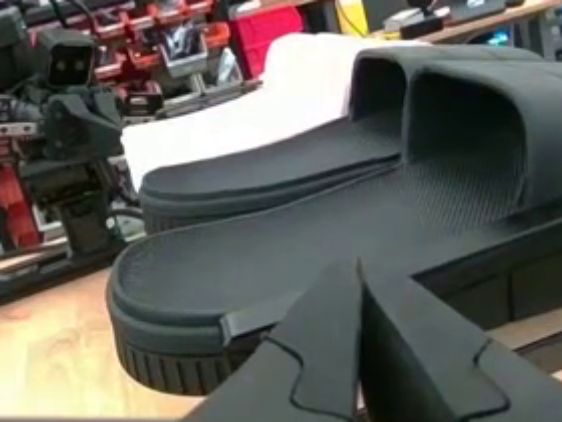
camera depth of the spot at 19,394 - 53 cm.
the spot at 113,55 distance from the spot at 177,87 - 24 cm.
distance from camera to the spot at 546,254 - 17 cm.
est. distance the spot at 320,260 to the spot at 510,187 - 6 cm.
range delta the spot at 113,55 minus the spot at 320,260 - 202 cm.
